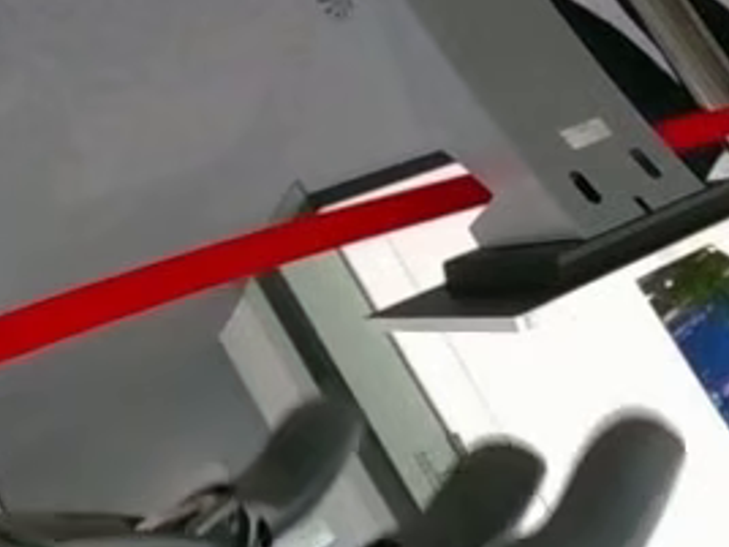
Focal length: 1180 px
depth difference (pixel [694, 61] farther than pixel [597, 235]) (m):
0.6
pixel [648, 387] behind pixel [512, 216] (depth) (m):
2.1
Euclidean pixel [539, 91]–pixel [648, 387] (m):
2.3
